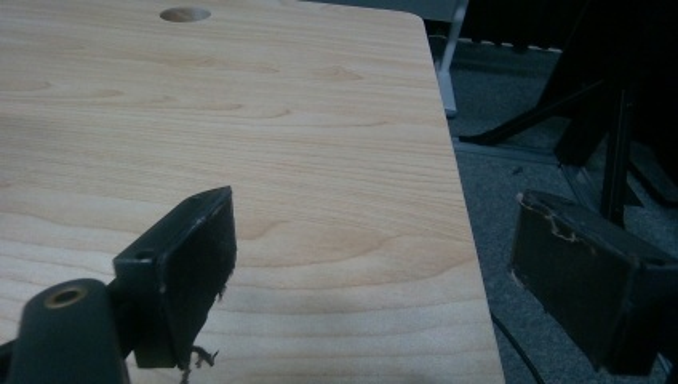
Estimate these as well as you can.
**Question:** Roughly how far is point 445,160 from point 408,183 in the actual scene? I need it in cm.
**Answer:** 3.4

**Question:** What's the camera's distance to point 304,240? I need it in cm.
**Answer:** 15.6

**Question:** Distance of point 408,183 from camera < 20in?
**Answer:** yep

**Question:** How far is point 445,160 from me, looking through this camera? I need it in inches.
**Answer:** 8.2

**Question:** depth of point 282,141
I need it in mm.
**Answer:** 209

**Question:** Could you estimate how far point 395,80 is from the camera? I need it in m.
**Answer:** 0.280

